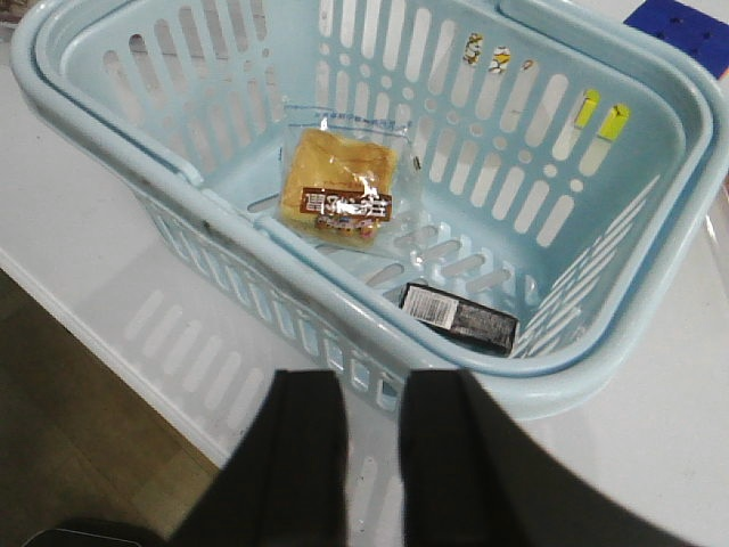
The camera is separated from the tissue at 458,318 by 346 millimeters.
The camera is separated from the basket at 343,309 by 204 millimeters.
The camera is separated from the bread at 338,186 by 394 millimeters.
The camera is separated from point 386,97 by 416 millimeters.
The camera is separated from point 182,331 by 394 millimeters.
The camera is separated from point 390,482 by 349 millimeters.
